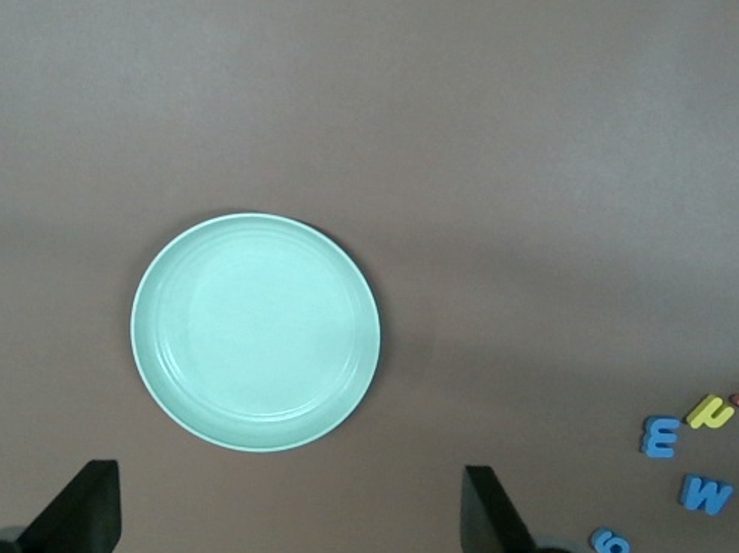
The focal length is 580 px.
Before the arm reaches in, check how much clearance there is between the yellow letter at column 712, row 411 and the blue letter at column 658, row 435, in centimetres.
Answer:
0.9 centimetres
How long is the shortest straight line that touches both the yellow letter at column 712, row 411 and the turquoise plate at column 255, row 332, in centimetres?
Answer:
27.8 centimetres
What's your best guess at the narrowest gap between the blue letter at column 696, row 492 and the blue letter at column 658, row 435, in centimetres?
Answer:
2.9 centimetres
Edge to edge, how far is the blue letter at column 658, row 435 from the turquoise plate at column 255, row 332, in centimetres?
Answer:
24.5 centimetres
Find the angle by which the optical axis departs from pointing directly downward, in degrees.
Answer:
13°
